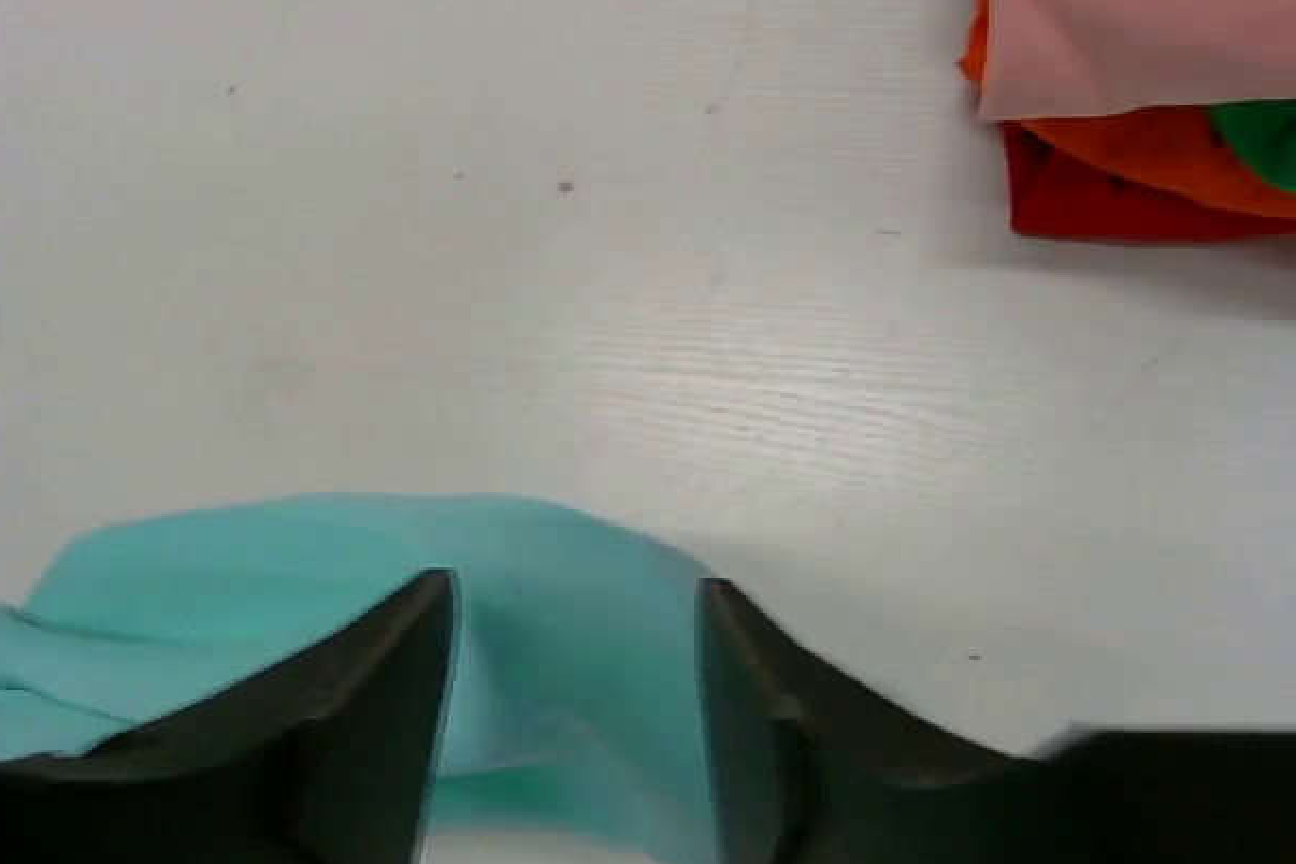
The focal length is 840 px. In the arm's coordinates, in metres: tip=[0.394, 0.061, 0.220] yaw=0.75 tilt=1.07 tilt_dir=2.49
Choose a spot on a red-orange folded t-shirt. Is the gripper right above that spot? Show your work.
Red-orange folded t-shirt: pixel (1168, 157)
Going straight down, the gripper lands at: (741, 622)
Offset right in the image ≈ 0.150 m
Offset up in the image ≈ 0.148 m
Image right, in the arm's axes = (cos(yaw), sin(yaw)) = (cos(0.75), sin(0.75)) = (0.732, 0.682)
Image up, in the arm's axes = (-sin(yaw), cos(yaw)) = (-0.682, 0.732)
Move = offset right × image right + offset up × image up = 0.150 × (0.732, 0.682) + 0.148 × (-0.682, 0.732) = (0.009, 0.211) m
Target = tip + move = (0.394, 0.061) + (0.009, 0.211) = (0.403, 0.272) m
Length of the move = √(0.009² + 0.211²) = 0.211 m
Lined up (within 0.02 m)? 0.211 ≥ 0.02, so no
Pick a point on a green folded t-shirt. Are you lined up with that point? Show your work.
Green folded t-shirt: pixel (1264, 138)
Going straight down, the gripper lands at: (741, 622)
Offset right in the image ≈ 0.169 m
Offset up in the image ≈ 0.140 m
Image right, in the arm's axes = (cos(yaw), sin(yaw)) = (cos(0.75), sin(0.75)) = (0.732, 0.682)
Image up, in the arm's axes = (-sin(yaw), cos(yaw)) = (-0.682, 0.732)
Move = offset right × image right + offset up × image up = 0.169 × (0.732, 0.682) + 0.140 × (-0.682, 0.732) = (0.028, 0.218) m
Target = tip + move = (0.394, 0.061) + (0.028, 0.218) = (0.422, 0.279) m
Length of the move = √(0.028² + 0.218²) = 0.220 m
Lined up (within 0.02 m)? 0.220 ≥ 0.02, so no
